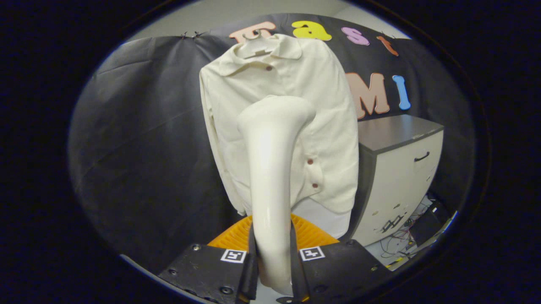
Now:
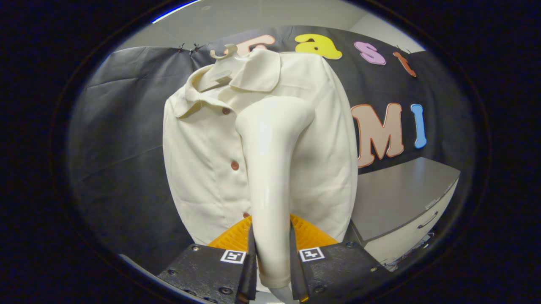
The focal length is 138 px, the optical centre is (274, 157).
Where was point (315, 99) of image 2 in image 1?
[324, 64]
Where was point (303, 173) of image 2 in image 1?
[324, 103]
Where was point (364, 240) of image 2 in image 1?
[373, 151]
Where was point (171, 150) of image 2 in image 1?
[219, 100]
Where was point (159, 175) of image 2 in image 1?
[187, 138]
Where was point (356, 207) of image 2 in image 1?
[359, 137]
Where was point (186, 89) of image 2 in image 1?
[232, 57]
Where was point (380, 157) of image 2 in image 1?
[370, 112]
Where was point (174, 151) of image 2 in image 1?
[223, 100]
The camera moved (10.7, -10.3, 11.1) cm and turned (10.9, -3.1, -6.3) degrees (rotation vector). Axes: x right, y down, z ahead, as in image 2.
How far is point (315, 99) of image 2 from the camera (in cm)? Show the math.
Same point in image 1: (324, 64)
Lens distortion: too large to triangulate
Estimated depth: about 18.2 cm
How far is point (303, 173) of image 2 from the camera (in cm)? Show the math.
Same point in image 1: (324, 103)
Lens distortion: too large to triangulate
Estimated depth: about 19.6 cm
